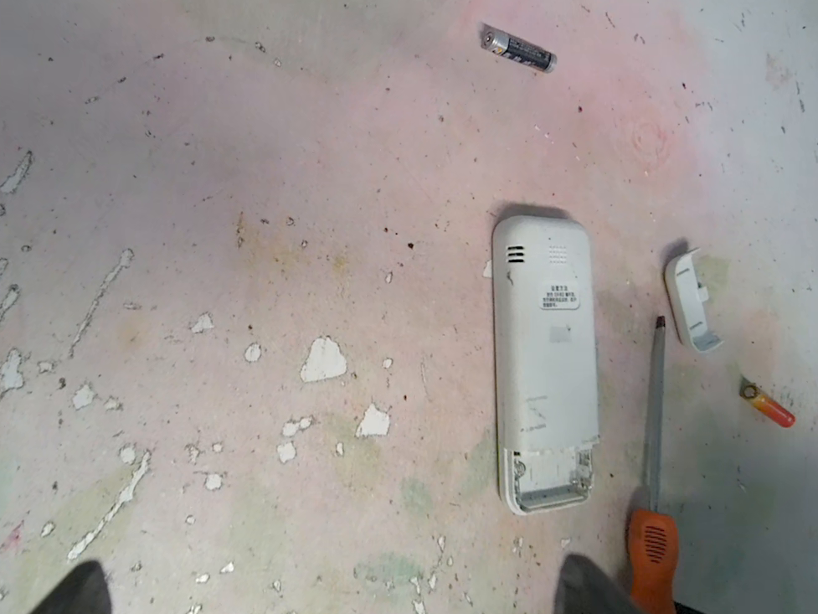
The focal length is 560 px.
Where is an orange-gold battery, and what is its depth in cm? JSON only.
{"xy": [769, 405], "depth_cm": 35.7}
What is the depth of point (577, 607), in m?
0.083
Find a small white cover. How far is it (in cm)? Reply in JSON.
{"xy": [691, 300], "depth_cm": 34.0}
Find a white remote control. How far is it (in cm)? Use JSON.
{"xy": [547, 352], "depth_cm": 27.2}
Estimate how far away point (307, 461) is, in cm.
23.6
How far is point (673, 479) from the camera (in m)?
0.327
